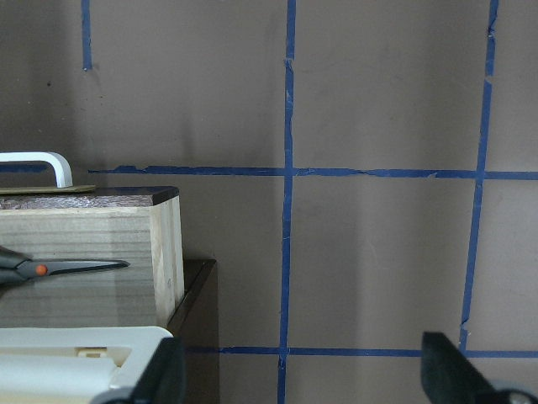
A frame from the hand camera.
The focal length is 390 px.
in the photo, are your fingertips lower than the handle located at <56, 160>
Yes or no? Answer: Yes.
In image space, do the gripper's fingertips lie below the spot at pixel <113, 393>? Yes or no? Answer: No.
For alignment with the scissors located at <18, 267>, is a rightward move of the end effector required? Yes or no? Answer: no
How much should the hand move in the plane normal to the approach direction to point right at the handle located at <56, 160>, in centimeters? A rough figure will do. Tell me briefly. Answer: You'd move 22 centimeters to the left and 7 centimeters up.
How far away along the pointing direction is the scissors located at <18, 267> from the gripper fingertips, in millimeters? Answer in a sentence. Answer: Measured along the approach axis, the fingertips are short of the scissors located at <18, 267> by 184 millimeters.
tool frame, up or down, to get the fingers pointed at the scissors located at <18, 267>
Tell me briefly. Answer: Move down.
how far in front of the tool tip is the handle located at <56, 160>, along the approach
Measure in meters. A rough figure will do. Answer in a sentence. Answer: The fingertips would draw level with the handle located at <56, 160> after a forward move of 0.23 meters.
